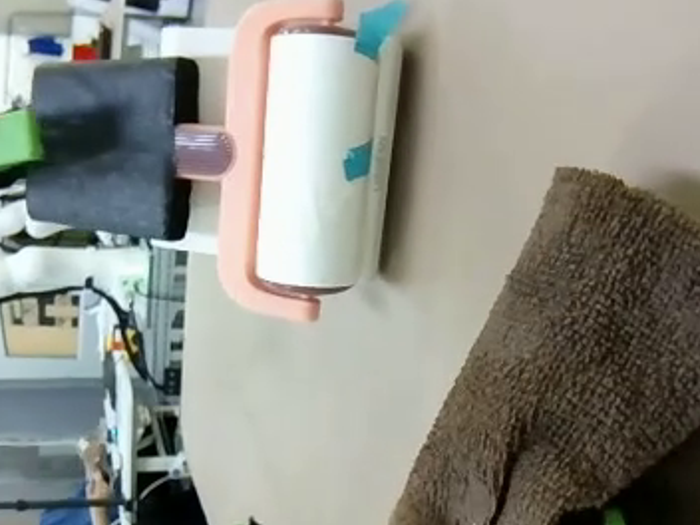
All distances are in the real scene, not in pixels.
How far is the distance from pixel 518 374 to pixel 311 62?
165 millimetres

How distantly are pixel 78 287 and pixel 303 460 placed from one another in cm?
176.6

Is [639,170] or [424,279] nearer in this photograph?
[639,170]

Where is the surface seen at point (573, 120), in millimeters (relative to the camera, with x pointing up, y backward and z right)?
(42, -202, 65)

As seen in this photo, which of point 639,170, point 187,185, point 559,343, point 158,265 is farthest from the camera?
point 158,265

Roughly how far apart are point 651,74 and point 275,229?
0.520 feet

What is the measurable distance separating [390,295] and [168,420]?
2213mm

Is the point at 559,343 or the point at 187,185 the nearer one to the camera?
the point at 559,343

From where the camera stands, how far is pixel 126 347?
219.7 centimetres

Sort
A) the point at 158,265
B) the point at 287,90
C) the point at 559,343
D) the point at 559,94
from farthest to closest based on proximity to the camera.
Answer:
the point at 158,265 → the point at 287,90 → the point at 559,94 → the point at 559,343

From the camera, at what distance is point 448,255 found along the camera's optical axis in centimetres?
26.7

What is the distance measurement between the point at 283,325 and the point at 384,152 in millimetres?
174

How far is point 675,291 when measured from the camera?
0.13 meters

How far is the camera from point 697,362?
13.0 cm

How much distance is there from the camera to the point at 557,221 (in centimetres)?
14.7

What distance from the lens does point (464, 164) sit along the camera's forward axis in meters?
0.26

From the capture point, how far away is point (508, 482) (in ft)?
0.46

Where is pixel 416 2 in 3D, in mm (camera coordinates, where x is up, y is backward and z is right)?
(108, -290, 29)

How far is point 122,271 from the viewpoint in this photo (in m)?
1.98

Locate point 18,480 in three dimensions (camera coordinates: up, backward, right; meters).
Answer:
(-1.437, -4.356, -2.210)

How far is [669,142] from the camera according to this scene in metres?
0.17

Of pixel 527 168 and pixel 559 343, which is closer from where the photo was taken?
pixel 559 343

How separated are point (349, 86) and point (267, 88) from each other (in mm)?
33
